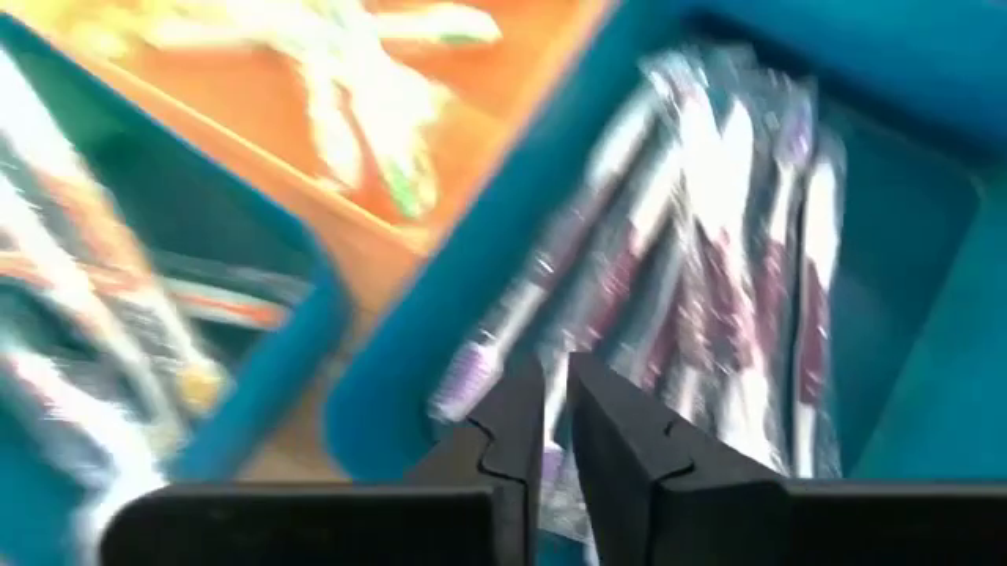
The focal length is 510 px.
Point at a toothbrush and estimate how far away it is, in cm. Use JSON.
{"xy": [477, 363], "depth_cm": 20.1}
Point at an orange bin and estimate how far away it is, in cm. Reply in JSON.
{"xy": [225, 95], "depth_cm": 25.1}
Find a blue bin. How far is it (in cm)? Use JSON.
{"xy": [205, 219], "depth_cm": 21.3}
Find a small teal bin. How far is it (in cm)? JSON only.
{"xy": [910, 73], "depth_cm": 21.4}
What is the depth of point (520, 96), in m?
0.25
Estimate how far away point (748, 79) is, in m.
0.23
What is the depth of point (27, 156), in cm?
18.0
